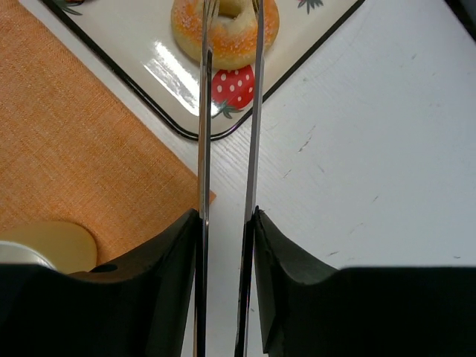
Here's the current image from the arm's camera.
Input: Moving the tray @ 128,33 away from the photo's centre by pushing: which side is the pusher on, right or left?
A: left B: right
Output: B
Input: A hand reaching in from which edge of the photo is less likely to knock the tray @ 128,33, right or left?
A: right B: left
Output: A
